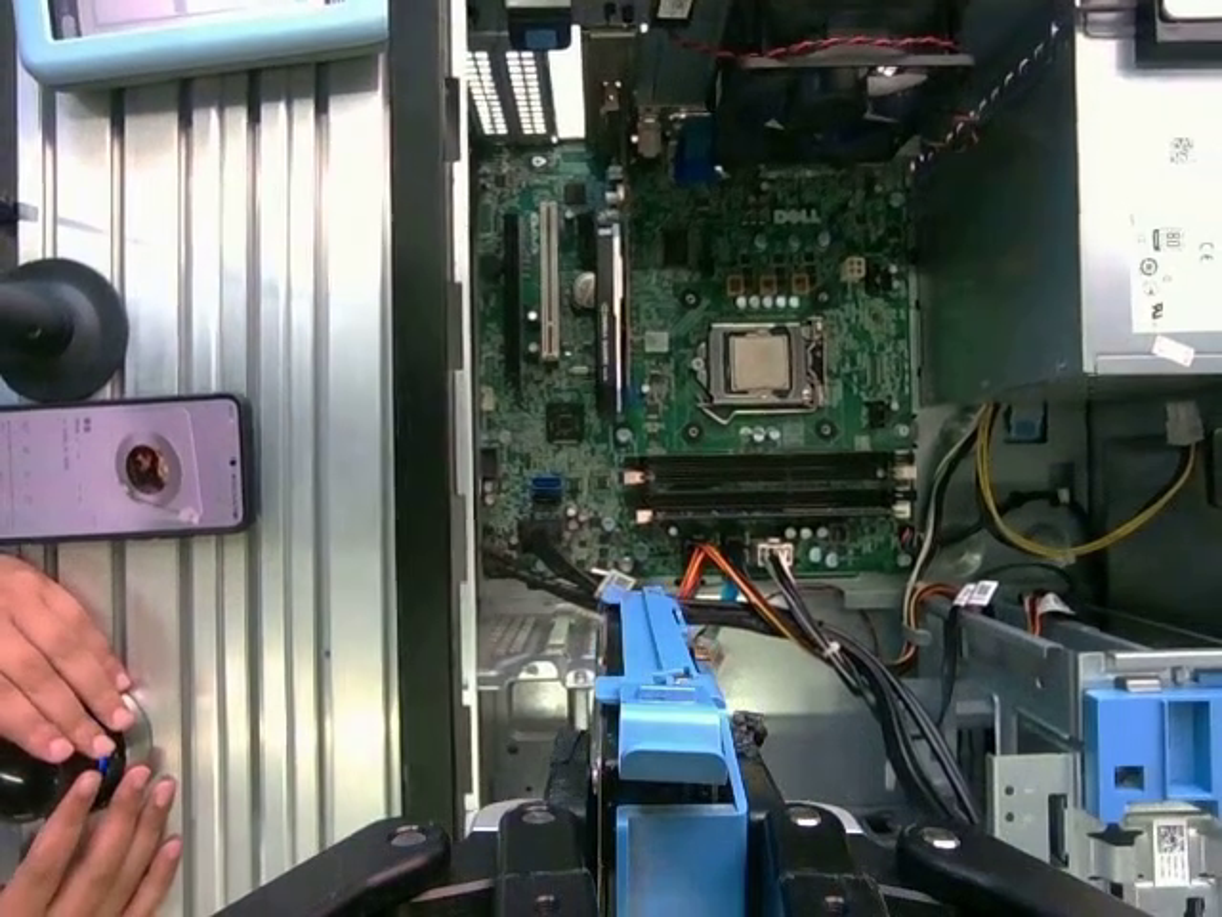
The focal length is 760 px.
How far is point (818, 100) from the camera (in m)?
0.314
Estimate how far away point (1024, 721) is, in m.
0.318
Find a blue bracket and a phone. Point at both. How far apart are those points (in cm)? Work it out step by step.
Blue bracket: pixel (680, 854), depth: about 11.7 cm
Phone: pixel (149, 467), depth: about 42.4 cm
Difference across the image: about 27.9 cm
Depth difference = 42.4 - 11.7 = 30.7 cm
Distance = sqrt(difference across the image^2 + depth difference^2) = sqrt(27.9^2 + 30.7^2) = 41.5 cm
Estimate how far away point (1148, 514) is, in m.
0.365
